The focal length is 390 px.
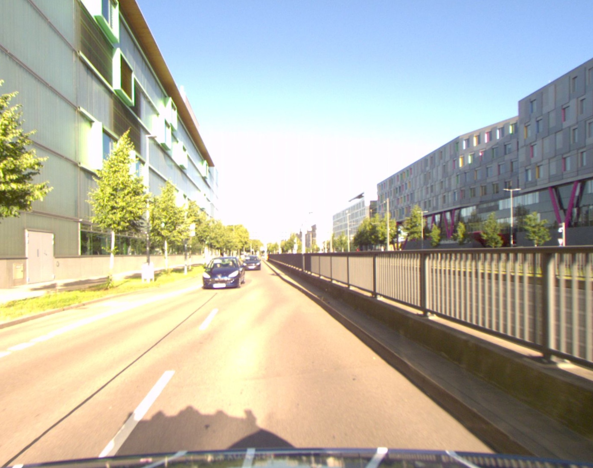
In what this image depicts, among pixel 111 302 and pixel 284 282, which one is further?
pixel 284 282

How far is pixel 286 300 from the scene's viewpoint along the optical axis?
14.1 m

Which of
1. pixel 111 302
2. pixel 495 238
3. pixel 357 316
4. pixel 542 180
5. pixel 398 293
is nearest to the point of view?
pixel 398 293

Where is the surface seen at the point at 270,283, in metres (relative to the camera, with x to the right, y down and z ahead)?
(-1.74, 2.98, 23.07)

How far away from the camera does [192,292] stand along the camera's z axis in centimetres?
1725

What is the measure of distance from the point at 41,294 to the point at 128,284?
19.4 feet

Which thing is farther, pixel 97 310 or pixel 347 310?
pixel 97 310

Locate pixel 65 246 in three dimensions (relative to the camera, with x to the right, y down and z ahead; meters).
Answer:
(-13.83, 0.71, 21.59)

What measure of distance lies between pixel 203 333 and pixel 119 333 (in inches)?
79.4

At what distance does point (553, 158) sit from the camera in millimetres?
66328

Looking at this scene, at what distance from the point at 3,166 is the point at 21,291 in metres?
9.72

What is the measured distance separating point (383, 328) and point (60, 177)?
21.5m

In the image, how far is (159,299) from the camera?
14.9 meters

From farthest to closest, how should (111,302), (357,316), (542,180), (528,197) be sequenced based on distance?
(528,197) → (542,180) → (111,302) → (357,316)

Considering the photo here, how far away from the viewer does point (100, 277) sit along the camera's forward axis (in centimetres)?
2435

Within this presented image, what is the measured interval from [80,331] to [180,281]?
15.2m

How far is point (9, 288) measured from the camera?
16250 millimetres

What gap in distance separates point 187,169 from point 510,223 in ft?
198

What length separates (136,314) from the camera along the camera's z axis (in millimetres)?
10950

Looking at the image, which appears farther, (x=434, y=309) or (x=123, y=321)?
(x=123, y=321)

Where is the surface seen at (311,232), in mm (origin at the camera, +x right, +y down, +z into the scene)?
(620, -45, 21205)

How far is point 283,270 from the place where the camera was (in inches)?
1383

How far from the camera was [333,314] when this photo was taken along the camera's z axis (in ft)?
31.4
